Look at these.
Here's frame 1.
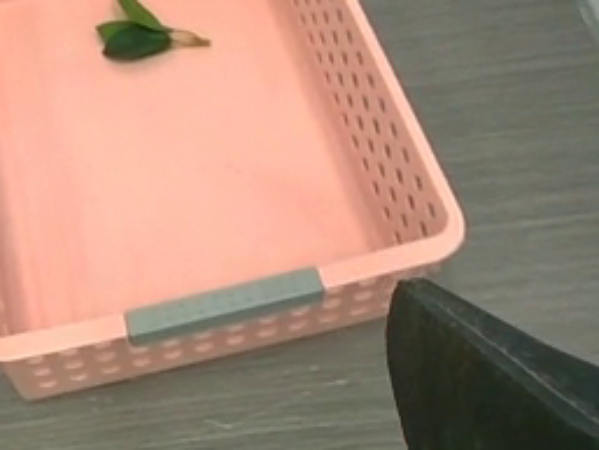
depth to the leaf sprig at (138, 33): 53.6 centimetres.
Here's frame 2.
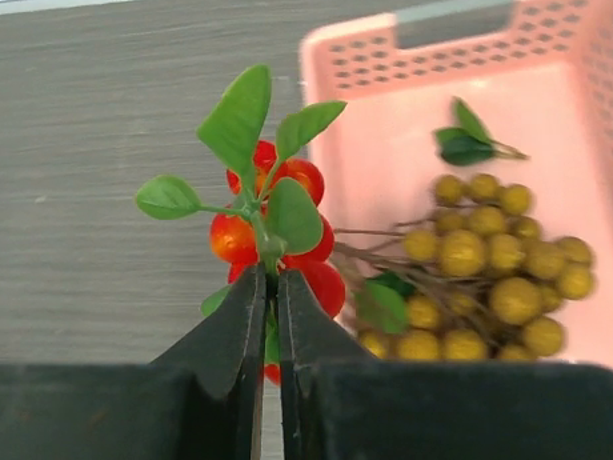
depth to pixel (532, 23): 36.5 centimetres.
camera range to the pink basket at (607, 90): 36.2 centimetres.
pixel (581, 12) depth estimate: 35.7 centimetres.
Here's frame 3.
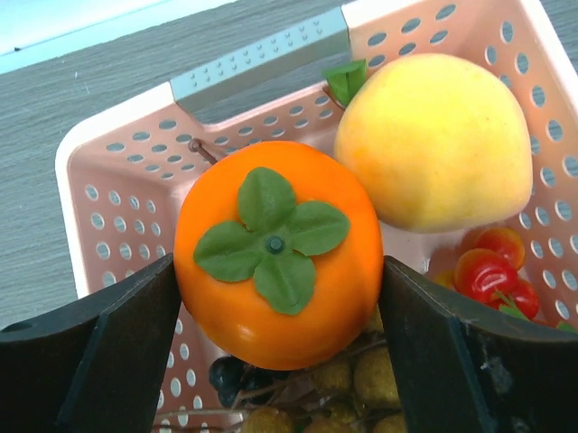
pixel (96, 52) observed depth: 27.1 centimetres.
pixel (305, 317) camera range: 11.2 centimetres.
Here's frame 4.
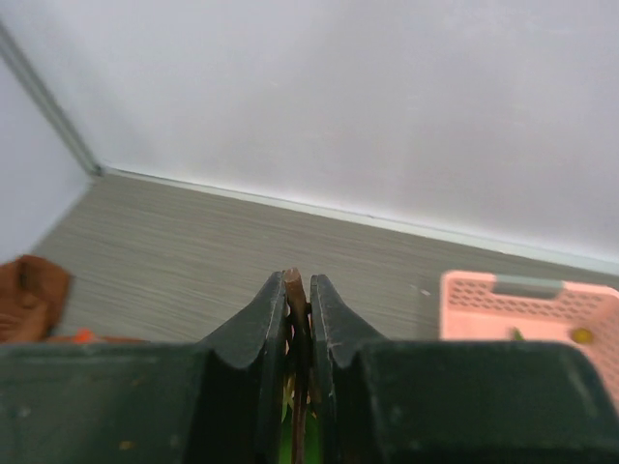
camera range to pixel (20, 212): 74.9 centimetres.
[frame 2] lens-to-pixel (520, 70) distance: 41.3 centimetres.
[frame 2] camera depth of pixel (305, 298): 11.7 centimetres.
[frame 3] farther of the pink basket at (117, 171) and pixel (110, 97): Pixel (110, 97).
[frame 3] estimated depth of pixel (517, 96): 14.5 centimetres.
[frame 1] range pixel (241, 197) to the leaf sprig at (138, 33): 12.8 centimetres.
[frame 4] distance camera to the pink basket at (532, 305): 50.1 centimetres.
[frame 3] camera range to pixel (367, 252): 12.2 centimetres.
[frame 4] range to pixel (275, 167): 69.2 centimetres.
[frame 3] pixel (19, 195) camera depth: 26.9 centimetres.
